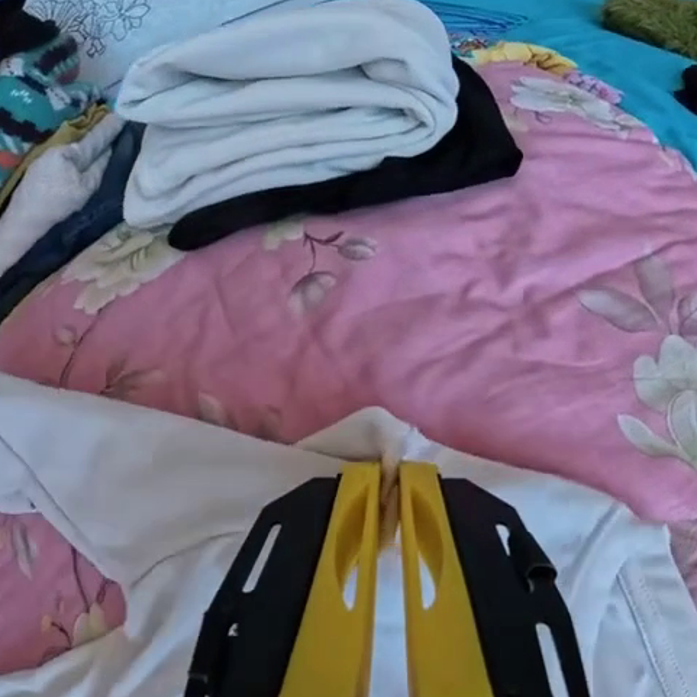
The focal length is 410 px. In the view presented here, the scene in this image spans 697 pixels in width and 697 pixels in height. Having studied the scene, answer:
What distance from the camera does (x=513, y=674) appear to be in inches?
1.86

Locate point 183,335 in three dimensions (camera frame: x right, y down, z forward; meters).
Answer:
(-0.128, -0.015, 0.310)

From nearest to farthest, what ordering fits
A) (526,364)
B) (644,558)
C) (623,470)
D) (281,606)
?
(281,606) → (644,558) → (623,470) → (526,364)

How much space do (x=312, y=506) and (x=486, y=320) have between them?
18.8cm

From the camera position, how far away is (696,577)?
0.139 meters

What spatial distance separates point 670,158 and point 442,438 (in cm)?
36.8

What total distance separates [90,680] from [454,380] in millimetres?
297

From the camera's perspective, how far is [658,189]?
0.283m

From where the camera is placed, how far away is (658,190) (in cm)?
28.2

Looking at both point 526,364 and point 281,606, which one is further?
point 526,364

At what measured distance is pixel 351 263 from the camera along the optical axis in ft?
0.964

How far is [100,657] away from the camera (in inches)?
6.95

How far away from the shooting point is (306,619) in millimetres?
62

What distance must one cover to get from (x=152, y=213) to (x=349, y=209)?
0.565 feet

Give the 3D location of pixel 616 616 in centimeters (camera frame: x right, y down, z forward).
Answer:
(13.4, 12.4, 14.1)

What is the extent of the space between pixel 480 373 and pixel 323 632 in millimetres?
191

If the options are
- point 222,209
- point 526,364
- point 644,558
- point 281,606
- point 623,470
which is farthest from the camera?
point 222,209

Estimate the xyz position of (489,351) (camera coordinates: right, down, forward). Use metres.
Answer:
(0.083, -0.001, 0.235)

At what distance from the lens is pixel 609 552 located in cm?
15.1

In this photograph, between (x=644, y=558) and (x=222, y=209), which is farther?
(x=222, y=209)

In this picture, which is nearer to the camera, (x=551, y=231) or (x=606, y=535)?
(x=606, y=535)

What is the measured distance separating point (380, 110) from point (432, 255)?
0.125m

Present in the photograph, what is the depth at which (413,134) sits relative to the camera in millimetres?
293
